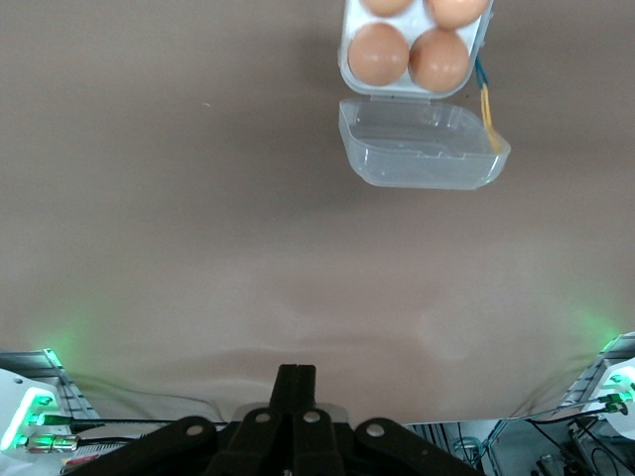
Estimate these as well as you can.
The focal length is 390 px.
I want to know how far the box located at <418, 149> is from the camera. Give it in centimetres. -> 23.0 centimetres
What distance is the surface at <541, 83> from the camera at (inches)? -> 13.3 inches
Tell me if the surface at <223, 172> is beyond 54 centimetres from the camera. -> no
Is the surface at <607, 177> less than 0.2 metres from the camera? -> no
